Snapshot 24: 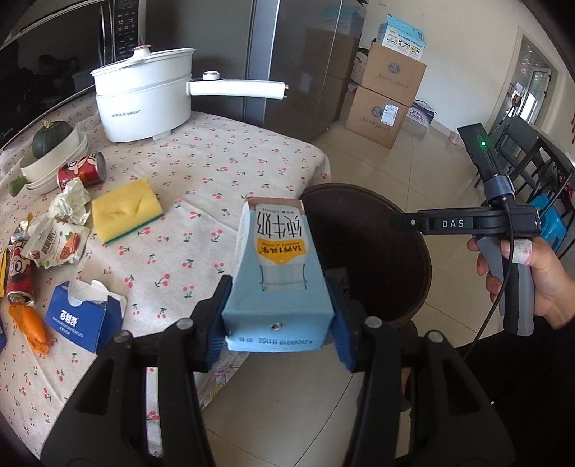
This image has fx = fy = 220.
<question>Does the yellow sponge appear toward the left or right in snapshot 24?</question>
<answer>left</answer>
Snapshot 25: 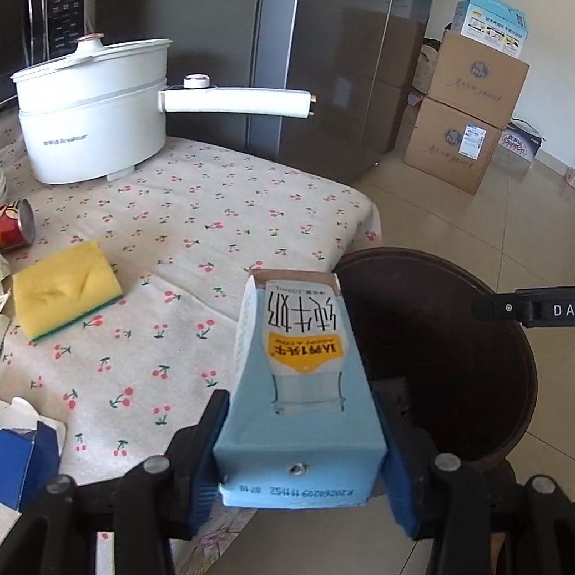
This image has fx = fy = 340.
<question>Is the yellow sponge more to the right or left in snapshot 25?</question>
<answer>left</answer>
